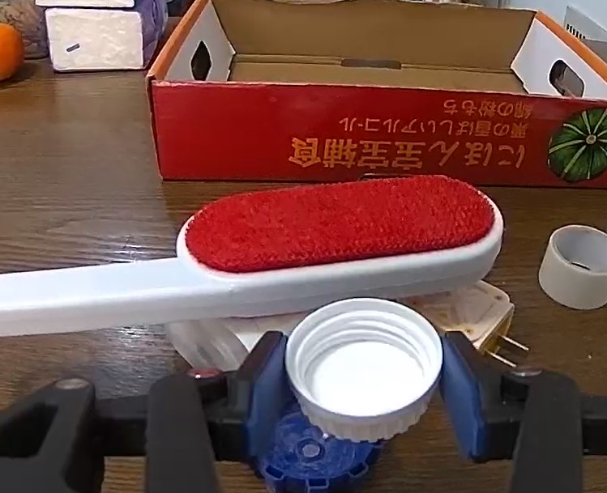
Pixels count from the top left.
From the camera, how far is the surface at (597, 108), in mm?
356
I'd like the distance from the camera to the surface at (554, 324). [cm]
29.3
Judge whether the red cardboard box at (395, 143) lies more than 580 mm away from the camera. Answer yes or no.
No.
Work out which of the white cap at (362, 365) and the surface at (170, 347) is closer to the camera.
white cap at (362, 365)
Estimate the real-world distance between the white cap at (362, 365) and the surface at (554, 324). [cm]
18.6
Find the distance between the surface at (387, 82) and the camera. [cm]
54.2
